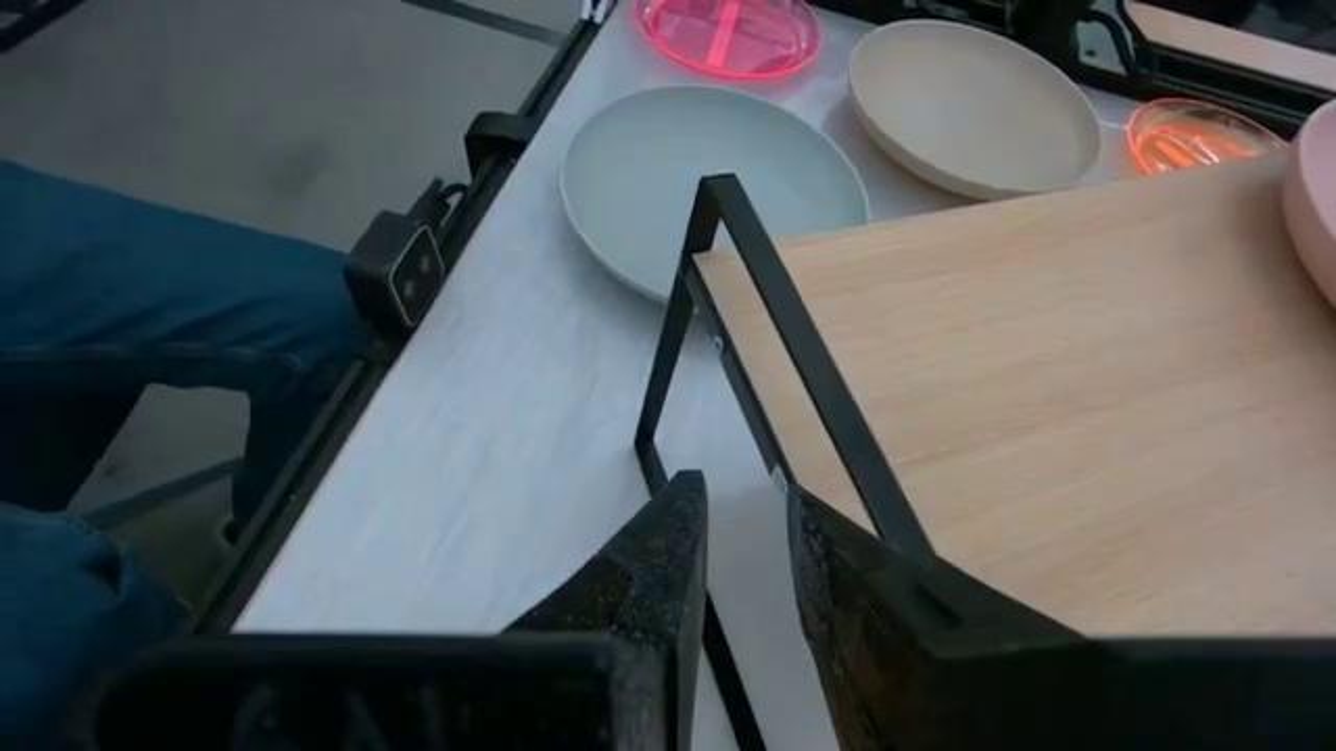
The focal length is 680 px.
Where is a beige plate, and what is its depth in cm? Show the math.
Position in the image: (975, 113)
Opposite edges: (853, 53), (1087, 169)
Size in the image = sqrt((1087 - 853)^2 + (169 - 53)^2) = 261 px
Actual size: about 19.4 cm
Depth = focal length * actual size / size in the image = 680 * 19.4 / 261 = 50.5 cm
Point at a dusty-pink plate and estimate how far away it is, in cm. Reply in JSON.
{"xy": [1297, 195], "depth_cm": 25.2}
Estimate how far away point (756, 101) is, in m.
0.476
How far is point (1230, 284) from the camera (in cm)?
24.9
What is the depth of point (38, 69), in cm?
149.7
